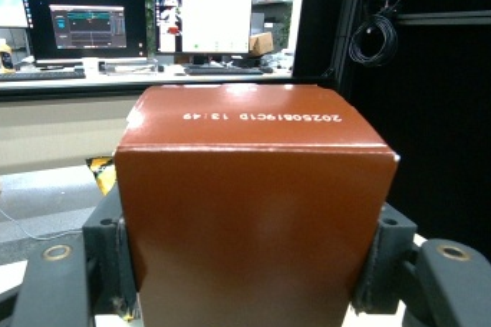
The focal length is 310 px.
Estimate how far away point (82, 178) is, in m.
2.115
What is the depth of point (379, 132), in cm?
128.2
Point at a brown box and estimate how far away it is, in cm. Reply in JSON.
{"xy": [256, 164], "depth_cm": 5.5}
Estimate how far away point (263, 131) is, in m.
0.058
